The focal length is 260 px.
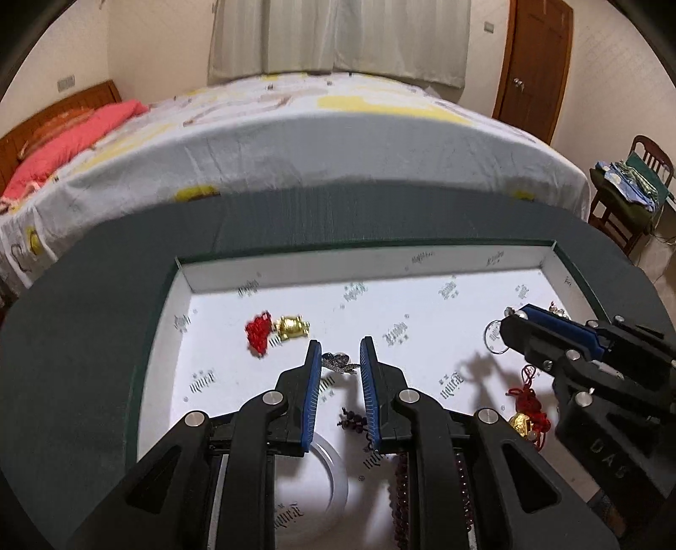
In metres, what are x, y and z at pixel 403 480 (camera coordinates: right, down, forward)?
(0.031, 0.099, 0.100)

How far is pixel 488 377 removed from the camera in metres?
0.14

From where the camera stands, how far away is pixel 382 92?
0.54 meters

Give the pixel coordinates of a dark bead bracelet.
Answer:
(401, 486)

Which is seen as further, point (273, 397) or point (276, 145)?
point (276, 145)

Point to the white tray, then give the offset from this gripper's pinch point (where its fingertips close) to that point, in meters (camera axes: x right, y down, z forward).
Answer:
(423,262), offset (0.061, -0.050, 0.056)

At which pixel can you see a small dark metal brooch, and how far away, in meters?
[339, 362], 0.142 meters

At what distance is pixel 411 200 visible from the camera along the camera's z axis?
31.5cm

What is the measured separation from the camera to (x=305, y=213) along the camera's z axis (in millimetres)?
285

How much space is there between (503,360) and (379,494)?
118 millimetres

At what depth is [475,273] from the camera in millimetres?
200

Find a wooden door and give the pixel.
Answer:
[532,63]

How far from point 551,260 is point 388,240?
0.18 m

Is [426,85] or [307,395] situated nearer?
[307,395]

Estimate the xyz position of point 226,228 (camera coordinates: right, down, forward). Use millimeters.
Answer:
(-128, -61, 265)

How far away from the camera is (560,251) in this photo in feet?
0.59

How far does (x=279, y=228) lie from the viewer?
0.27m

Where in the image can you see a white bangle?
(333, 478)

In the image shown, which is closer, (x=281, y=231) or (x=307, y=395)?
(x=307, y=395)

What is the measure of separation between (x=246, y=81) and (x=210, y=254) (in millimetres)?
1465

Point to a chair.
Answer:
(621, 204)

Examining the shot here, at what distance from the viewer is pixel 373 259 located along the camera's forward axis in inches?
7.07

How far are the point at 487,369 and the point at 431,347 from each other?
43 mm
